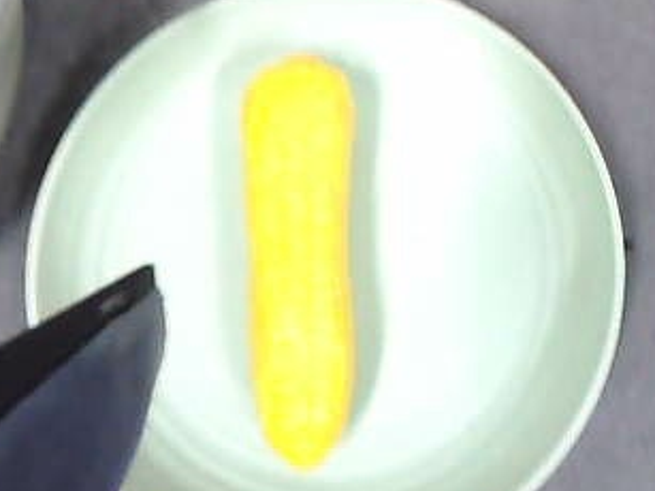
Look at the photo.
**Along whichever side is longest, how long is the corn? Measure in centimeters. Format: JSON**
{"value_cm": 13.5}

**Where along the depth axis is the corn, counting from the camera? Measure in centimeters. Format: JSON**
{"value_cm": 32.6}

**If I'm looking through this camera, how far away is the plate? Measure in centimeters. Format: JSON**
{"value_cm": 35.1}

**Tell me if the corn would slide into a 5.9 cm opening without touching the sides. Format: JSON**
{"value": true}

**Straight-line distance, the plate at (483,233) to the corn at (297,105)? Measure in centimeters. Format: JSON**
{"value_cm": 8.4}

